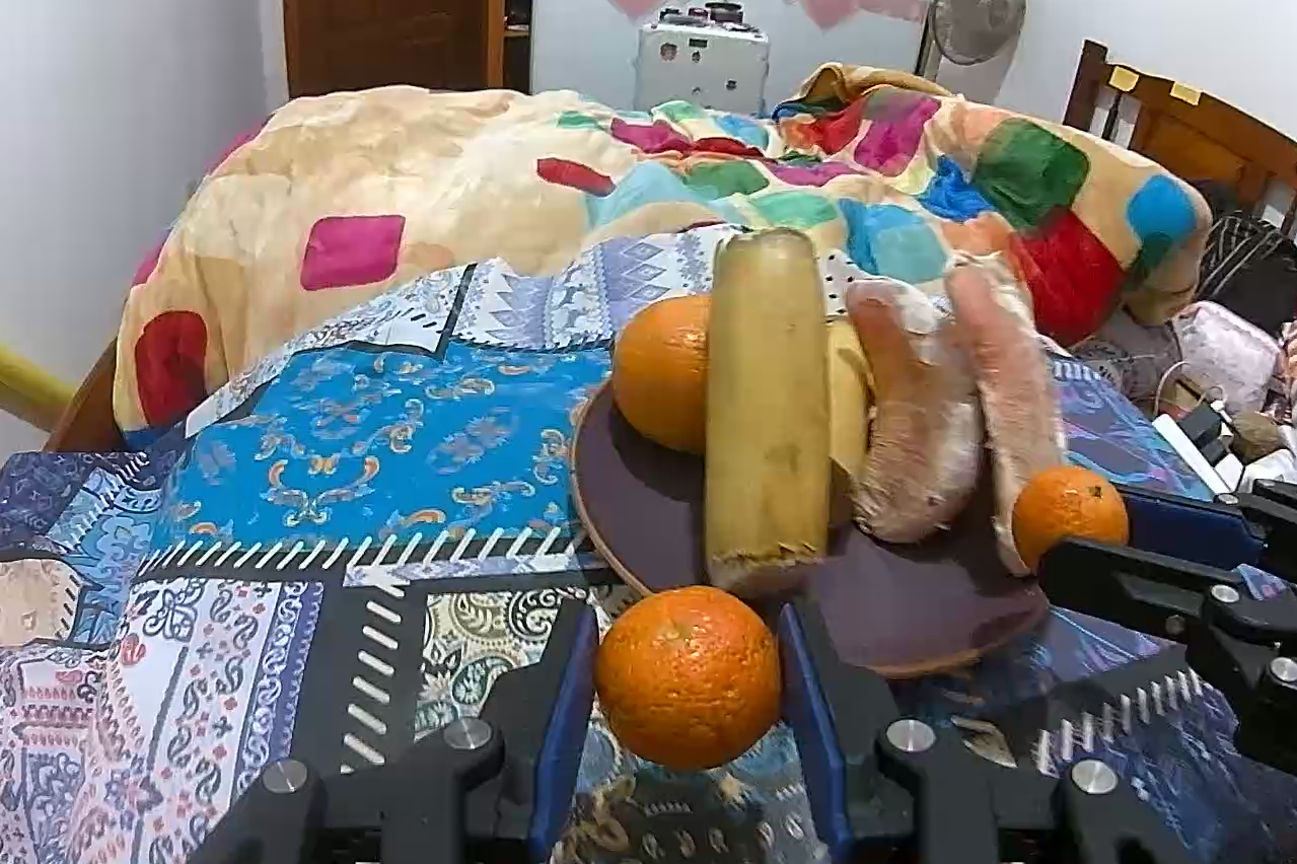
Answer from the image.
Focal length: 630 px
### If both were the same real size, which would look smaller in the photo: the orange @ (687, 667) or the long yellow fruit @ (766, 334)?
The long yellow fruit

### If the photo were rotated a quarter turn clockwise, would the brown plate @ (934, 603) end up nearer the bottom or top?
Bottom

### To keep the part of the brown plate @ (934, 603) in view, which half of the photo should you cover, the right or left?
Left

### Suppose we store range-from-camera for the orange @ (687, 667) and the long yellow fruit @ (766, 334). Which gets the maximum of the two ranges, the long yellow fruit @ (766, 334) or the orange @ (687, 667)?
The long yellow fruit

